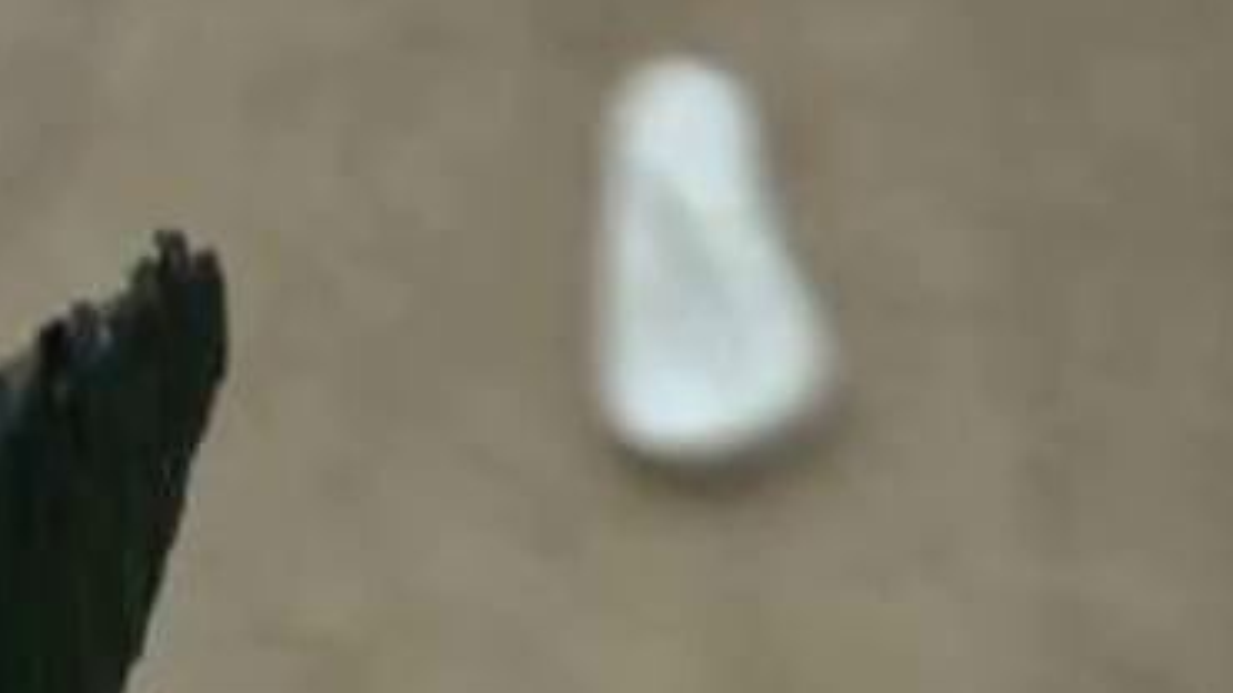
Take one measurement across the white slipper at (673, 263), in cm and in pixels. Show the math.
Actual span: about 9.9 cm
Opposite edges: (601, 263), (794, 263)
Apparent span = 794 - 601 = 193 px
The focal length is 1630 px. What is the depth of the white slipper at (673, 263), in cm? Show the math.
Depth = focal length * actual span / apparent span = 1630 * 9.9 / 193 = 83.6 cm
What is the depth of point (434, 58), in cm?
105.8
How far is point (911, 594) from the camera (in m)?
0.69
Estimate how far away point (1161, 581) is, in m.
0.67
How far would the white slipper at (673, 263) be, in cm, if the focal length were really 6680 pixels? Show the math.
Depth = focal length * actual span / apparent span = 6680 * 9.9 / 193 = 342.7 cm
